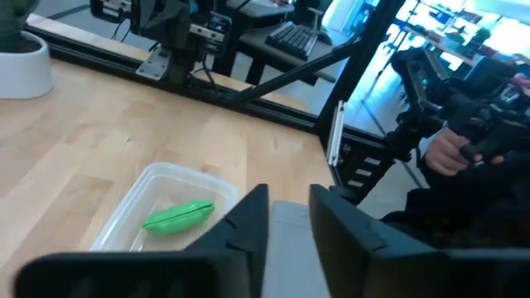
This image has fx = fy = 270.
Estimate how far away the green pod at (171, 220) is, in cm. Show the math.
Real size ≈ 8.6 cm
Endpoints: (145, 229), (214, 206)
Size in pixels = sqrt((214 - 145)^2 + (229 - 206)^2) = 73 px
Depth = focal length * real size / size in pixels = 270 * 8.6 / 73 = 31.8 cm
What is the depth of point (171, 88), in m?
0.574
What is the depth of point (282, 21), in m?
1.153
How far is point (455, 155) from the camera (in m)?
0.535
